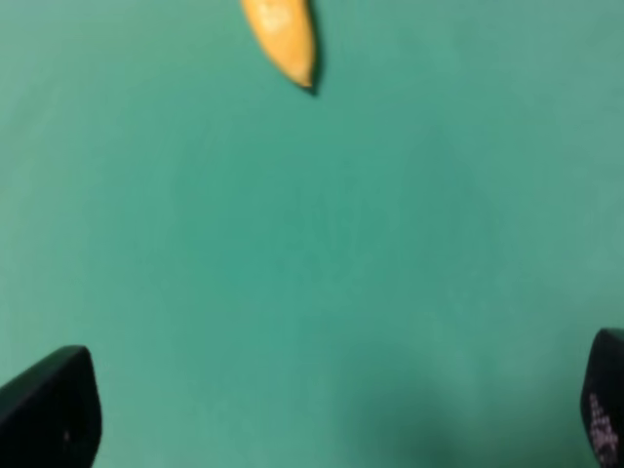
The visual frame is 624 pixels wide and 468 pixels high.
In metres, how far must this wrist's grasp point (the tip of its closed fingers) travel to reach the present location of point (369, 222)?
0.207

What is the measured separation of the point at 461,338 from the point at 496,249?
0.052 meters

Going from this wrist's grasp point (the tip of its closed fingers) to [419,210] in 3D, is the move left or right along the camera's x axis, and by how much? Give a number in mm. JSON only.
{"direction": "right", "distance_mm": 53}

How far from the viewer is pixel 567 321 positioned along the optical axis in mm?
320

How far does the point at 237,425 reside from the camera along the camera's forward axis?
32.8 cm

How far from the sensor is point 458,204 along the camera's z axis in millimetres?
324

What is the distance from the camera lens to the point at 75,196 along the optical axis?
1.097 feet

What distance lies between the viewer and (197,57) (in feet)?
1.089

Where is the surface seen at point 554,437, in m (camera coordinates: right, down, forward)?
(0.126, 0.106, 0.318)

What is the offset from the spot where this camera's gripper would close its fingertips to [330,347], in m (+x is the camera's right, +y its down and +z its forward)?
(0.004, 0.030, 0.202)

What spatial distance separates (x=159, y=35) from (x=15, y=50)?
3.26 inches

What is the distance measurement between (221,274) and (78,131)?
4.49 inches

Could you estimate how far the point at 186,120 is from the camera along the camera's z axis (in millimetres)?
332

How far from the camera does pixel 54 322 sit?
1.096 ft

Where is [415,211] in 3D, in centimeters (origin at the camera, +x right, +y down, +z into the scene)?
(5.4, -1.5, 32.5)

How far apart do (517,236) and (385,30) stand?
13.4 centimetres

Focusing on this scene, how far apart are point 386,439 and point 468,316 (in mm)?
80

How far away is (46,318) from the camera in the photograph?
334mm

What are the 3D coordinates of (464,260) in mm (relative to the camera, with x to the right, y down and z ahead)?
(80, 13, 323)

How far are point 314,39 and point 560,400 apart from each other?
0.237 m

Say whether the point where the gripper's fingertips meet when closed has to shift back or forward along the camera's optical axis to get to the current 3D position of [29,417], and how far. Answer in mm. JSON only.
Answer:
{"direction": "back", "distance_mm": 24}

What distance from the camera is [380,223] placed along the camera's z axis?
1.068 ft
